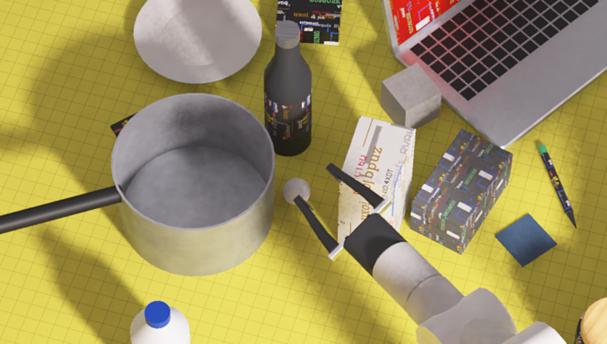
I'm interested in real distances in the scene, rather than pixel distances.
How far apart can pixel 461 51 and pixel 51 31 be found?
0.546m

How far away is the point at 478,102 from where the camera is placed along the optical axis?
9.058 ft

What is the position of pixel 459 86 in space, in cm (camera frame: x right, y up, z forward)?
(20.4, 11.2, 277.3)

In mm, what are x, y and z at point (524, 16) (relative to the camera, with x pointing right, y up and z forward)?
(295, 208, 2836)

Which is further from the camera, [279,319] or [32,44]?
[32,44]

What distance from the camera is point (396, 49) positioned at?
9.188 ft

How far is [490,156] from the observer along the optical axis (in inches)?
104.28

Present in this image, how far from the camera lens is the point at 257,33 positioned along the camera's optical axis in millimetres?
2817

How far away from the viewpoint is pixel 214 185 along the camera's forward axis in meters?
2.701

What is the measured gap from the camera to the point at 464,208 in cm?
260.8

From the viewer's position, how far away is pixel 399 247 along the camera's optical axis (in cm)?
230.9

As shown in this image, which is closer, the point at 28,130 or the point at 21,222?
the point at 21,222

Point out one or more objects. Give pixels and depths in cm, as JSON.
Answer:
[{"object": "box", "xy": [461, 191], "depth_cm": 262.1}, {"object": "pot", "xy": [183, 185], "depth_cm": 270.0}]

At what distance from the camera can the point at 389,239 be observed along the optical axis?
2.326 meters

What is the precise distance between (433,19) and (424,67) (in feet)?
0.240

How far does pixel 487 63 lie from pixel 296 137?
0.287 meters

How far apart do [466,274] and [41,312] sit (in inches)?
20.74
